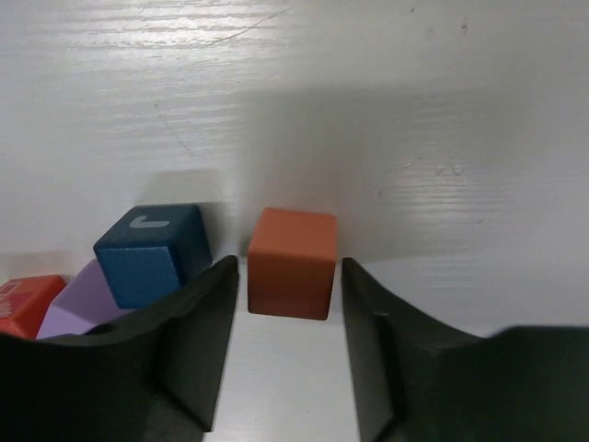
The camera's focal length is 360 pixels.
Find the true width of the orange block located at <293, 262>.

Maybe 2.9 cm.

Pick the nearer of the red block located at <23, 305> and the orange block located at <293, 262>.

The orange block is closest.

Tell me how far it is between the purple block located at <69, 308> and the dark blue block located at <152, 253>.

They're about 5.1 cm apart.

